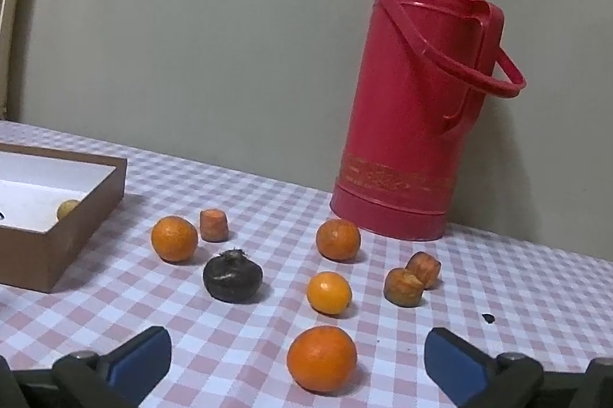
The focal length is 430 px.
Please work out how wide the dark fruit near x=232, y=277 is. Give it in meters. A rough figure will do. 0.04
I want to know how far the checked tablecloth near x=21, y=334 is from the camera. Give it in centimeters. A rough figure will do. 22
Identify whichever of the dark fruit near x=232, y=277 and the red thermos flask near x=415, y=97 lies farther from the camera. red thermos flask
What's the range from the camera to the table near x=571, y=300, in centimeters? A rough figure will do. 41
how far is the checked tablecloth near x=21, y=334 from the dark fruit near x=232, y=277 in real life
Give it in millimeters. 152
